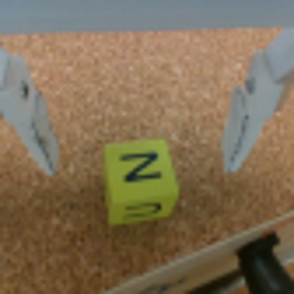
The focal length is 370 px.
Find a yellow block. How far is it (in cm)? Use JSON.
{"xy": [138, 183], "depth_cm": 18.0}
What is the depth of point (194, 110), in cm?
24.4
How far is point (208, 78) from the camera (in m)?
0.258
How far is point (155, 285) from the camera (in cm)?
24.7
